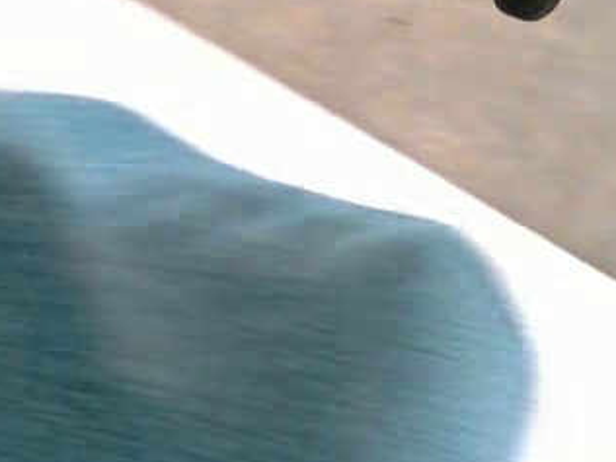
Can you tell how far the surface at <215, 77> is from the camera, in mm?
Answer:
681 millimetres
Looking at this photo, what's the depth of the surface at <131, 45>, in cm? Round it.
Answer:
65 centimetres
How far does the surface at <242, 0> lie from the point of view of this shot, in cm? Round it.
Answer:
75 centimetres
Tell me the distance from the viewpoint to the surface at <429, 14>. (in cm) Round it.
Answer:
66 centimetres
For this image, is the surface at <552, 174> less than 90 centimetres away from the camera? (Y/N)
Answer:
Y
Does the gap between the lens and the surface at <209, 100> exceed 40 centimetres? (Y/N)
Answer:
Y
